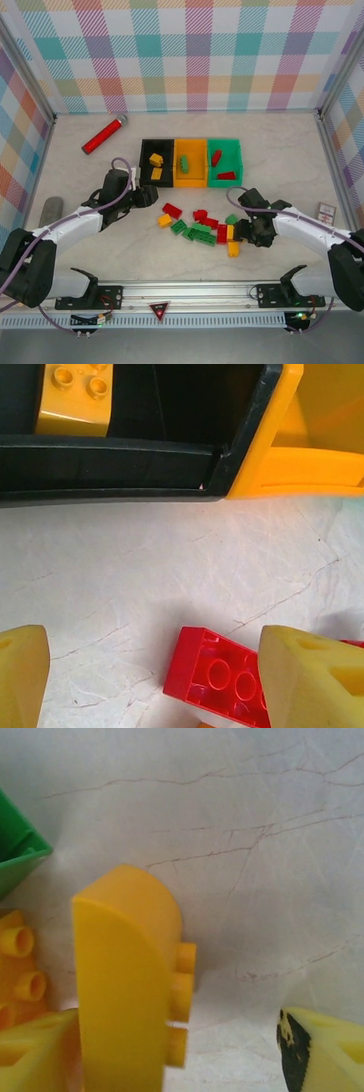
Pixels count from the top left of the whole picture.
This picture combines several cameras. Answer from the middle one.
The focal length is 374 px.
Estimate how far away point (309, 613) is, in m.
0.23
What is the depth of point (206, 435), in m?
0.18
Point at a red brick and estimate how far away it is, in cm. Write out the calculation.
Location: (223, 676)
Opposite edges: (213, 713), (239, 645)
Size in the image = sqrt((239 - 213)^2 + (713 - 645)^2) = 73 px
True size: about 3.2 cm
Depth = focal length * true size / size in the image = 374 * 3.2 / 73 = 16.4 cm
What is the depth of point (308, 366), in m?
0.27
